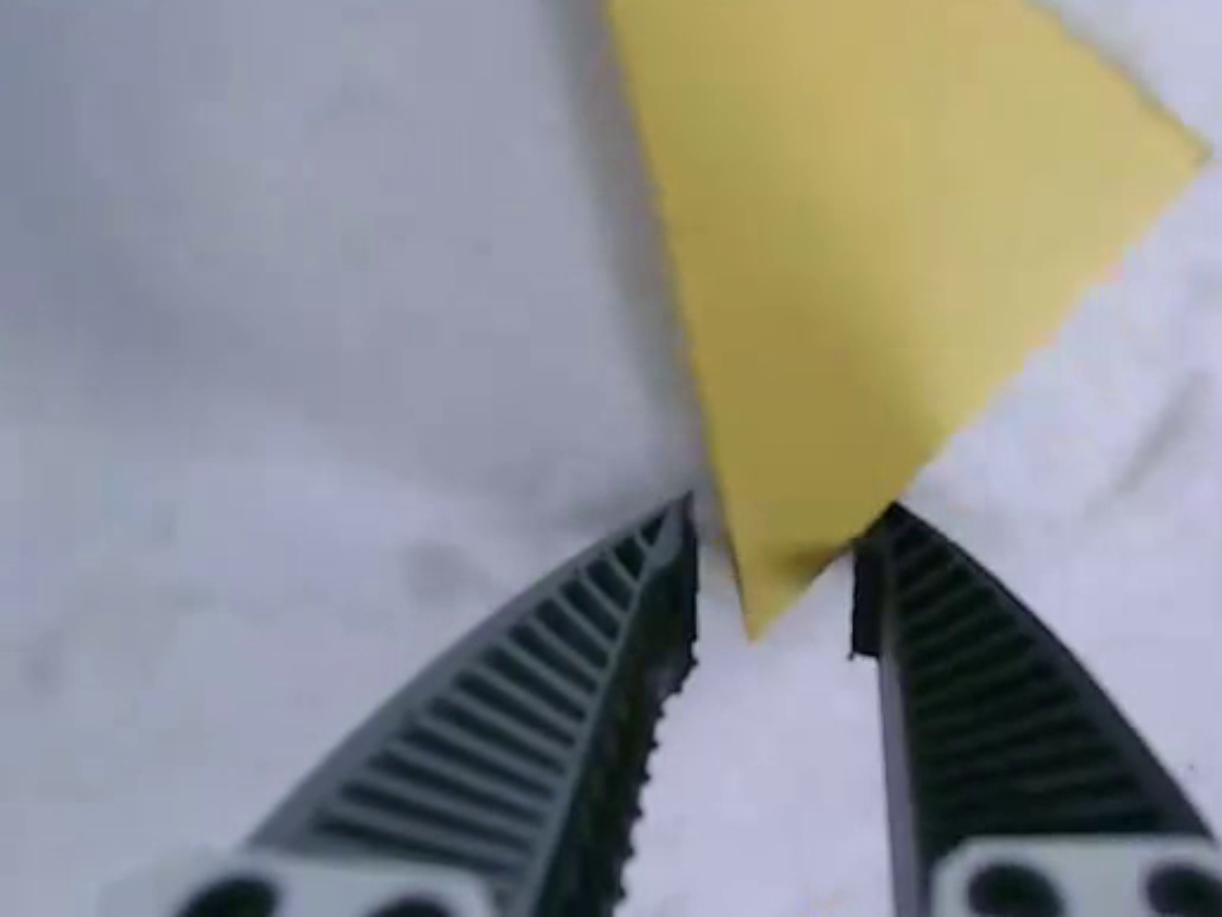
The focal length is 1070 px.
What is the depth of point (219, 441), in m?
0.125
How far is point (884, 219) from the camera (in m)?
0.109
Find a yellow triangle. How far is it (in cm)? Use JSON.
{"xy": [903, 169], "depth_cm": 10.8}
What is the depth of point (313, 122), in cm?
10.6
